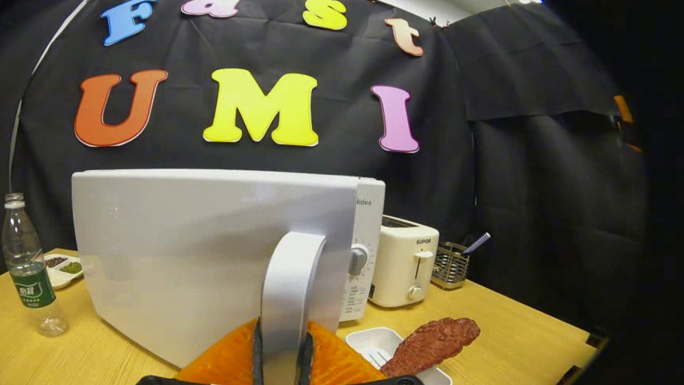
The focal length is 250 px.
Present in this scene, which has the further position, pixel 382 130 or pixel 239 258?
pixel 382 130

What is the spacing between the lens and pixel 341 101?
798 millimetres

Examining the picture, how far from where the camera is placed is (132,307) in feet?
0.482

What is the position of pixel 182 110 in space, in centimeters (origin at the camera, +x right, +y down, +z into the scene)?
(-44.9, -29.4, 59.3)

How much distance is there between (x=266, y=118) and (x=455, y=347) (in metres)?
0.758

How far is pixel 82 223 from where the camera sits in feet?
0.497

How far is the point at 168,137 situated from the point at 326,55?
62.8cm

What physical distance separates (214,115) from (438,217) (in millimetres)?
871

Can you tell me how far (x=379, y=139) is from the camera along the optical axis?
2.735 ft

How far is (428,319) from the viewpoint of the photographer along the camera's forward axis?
0.366m

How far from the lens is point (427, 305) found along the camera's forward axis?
42.0 cm

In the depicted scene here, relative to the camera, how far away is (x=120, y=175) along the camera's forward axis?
14.0cm

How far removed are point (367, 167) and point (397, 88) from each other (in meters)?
0.389

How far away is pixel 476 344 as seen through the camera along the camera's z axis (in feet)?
0.896

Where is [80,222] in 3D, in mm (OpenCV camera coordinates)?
(-271, 28, 152)

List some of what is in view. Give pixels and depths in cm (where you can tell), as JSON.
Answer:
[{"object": "door", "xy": [196, 251], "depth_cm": 13.0}, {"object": "table", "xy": [47, 368]}, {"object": "white tray", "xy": [372, 340], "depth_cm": 26.5}, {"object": "food", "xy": [430, 344], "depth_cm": 21.3}]

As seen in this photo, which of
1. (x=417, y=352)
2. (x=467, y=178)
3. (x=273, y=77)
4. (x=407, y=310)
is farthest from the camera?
(x=467, y=178)

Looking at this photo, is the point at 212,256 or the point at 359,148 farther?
the point at 359,148
